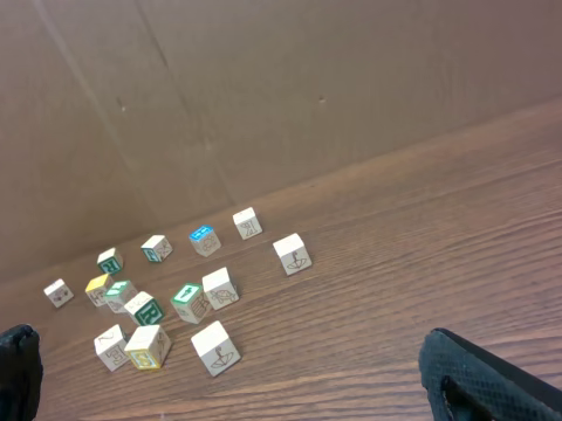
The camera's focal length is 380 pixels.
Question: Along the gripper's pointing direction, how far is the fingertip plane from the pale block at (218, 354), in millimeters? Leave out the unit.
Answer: 177

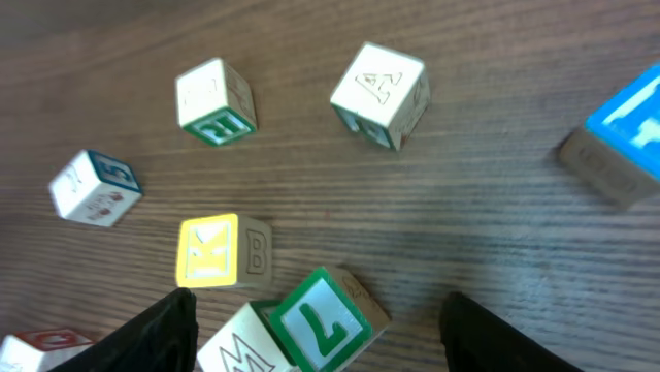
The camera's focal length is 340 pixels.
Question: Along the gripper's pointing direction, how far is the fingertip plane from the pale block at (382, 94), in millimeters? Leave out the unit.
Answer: 65

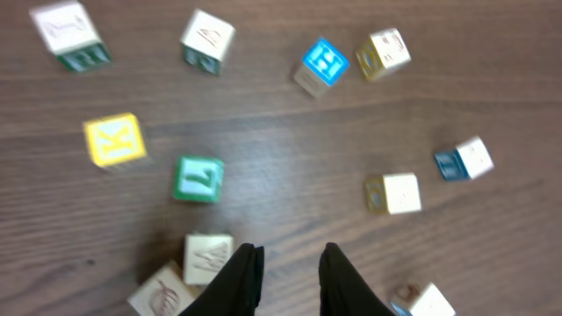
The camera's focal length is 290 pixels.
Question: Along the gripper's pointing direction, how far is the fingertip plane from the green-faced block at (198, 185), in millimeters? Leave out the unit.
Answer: 93

